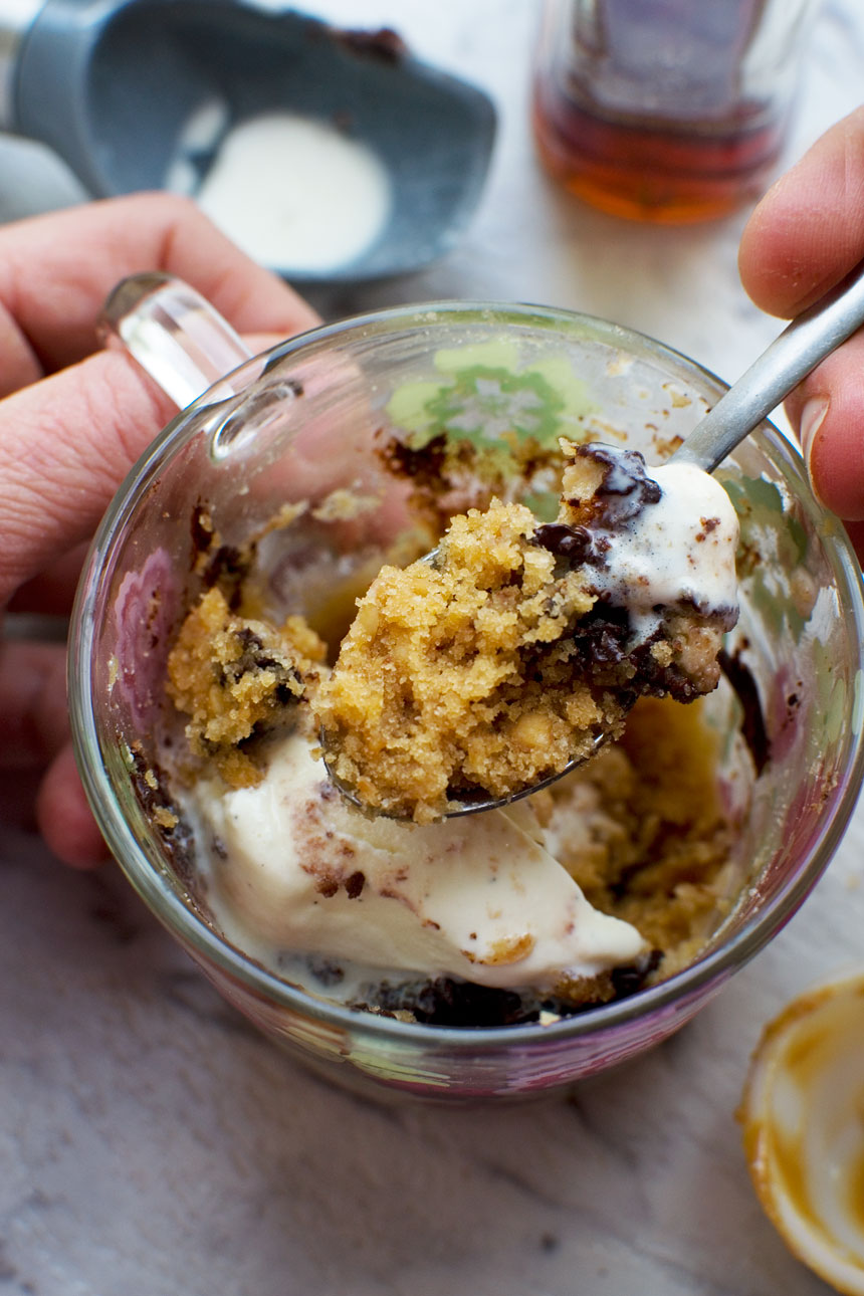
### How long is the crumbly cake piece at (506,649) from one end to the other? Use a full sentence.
The span of the crumbly cake piece at (506,649) along its longest direction is 4.5 cm.

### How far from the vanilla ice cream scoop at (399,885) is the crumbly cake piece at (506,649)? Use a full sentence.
The vector from the crumbly cake piece at (506,649) to the vanilla ice cream scoop at (399,885) has a length of 2.9 cm.

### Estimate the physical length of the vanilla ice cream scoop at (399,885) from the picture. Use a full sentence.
Based on the photo, the length of the vanilla ice cream scoop at (399,885) is estimated at 4.9 cm.

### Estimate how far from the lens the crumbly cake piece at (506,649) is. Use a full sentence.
Seen from the camera, the crumbly cake piece at (506,649) lies at a depth of 18.4 cm.

